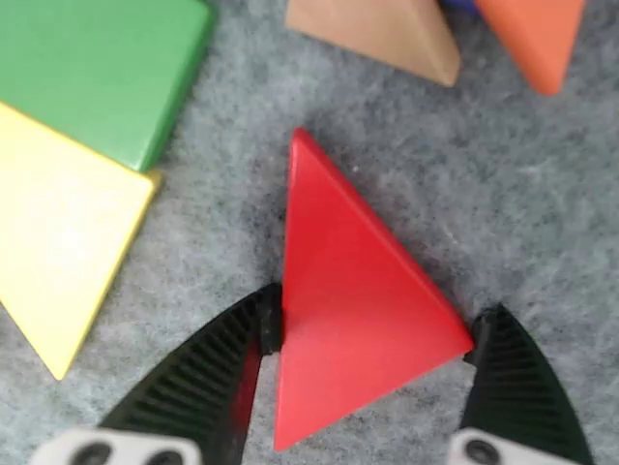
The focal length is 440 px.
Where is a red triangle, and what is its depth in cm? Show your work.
Location: (370, 325)
Endpoints: (284, 288), (443, 297)
Size in the image = √((443 - 284)² + (297 - 288)²) = 159 px
Actual size ≈ 3.9 cm
Depth = focal length × actual size / size in the image = 440 × 3.9 / 159 = 10.8 cm
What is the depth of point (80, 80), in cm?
8.3
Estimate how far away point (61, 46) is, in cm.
8.0
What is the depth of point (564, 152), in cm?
9.6
